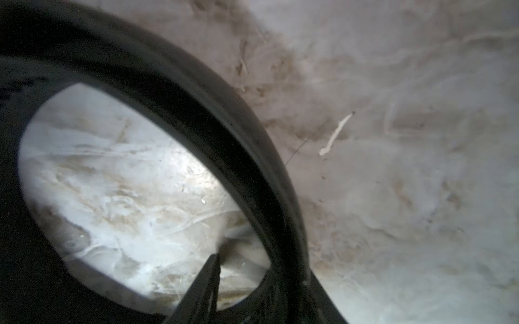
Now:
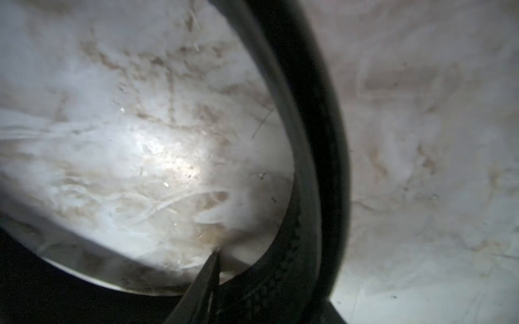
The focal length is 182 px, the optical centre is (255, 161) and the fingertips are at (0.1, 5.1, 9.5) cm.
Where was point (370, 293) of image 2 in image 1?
[390, 321]
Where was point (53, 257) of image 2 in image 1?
[95, 258]
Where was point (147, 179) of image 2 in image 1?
[187, 195]
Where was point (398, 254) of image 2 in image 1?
[420, 284]
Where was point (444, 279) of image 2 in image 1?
[468, 314]
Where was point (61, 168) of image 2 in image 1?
[115, 181]
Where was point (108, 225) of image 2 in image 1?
[147, 233]
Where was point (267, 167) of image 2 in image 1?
[296, 191]
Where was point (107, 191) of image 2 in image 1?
[151, 204]
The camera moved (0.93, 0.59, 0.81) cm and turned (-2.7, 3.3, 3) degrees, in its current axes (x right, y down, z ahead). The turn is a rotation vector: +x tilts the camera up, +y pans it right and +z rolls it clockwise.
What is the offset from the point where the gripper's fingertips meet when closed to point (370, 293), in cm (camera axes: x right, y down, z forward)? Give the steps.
Same point in image 1: (390, 321)
Lens distortion: small
Without the rotation = (390, 321) rotated by (2.7, -3.3, -3) degrees = (377, 294)
Shift in x = 377 - 370 = 7 px, too small to triangulate
Depth ≈ 10.6 cm
Right of the camera ≈ 6.8 cm
Down from the camera ≈ 7.2 cm
From the fingertips = (right, down, depth) - fingertips = (6.8, 7.2, 10.6) - (0.1, 5.1, 9.5) = (6.7, 2.1, 1.1) cm
Between the fingers? no
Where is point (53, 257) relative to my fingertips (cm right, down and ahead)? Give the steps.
Same point in image 1: (95, 258)
Lens distortion: small
Without the rotation = (95, 258) rotated by (2.7, -3.3, -3) degrees = (85, 261)
Shift in x = 85 - 53 = 32 px
Pixels from centre = 85 - 255 = -170 px
Depth = (focal length * move right - pixels from centre * move ahead) / shift = (182 * 0.93 - (-170) * 0.81) / 32 = (169.26 - (-137.7)) / 32 = 306.96 / 32 = 9.6 cm
Right of the camera ≈ -10.7 cm
Down from the camera ≈ 4.8 cm
From the fingertips = (right, down, depth) - fingertips = (-10.7, 4.8, 9.6) - (0.1, 5.1, 9.5) = (-10.8, -0.3, 0.1) cm
Between the fingers? no
